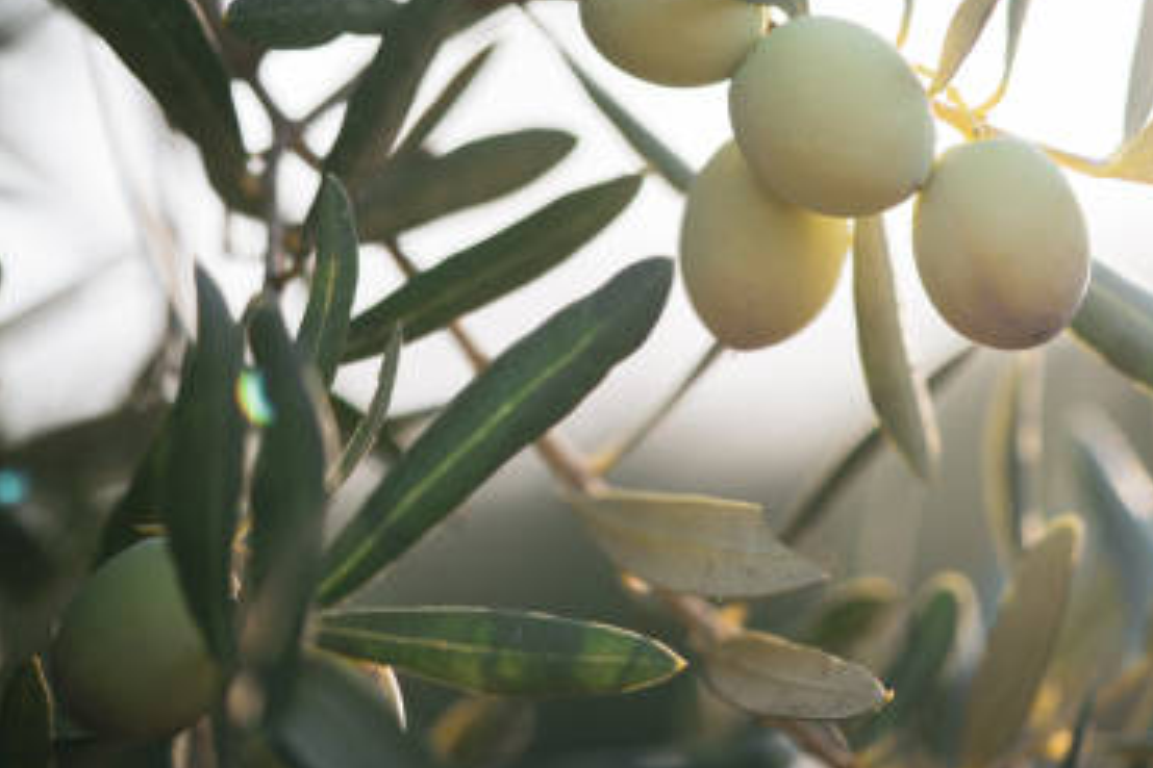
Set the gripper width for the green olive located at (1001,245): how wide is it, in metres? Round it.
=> 0.02
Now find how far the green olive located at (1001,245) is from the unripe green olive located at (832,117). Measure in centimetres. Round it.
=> 2
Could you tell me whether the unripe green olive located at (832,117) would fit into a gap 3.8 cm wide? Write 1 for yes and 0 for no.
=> 1
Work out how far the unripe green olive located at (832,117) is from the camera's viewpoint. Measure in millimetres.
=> 187
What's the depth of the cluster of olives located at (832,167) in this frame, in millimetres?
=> 188
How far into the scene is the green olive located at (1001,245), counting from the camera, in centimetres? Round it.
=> 19
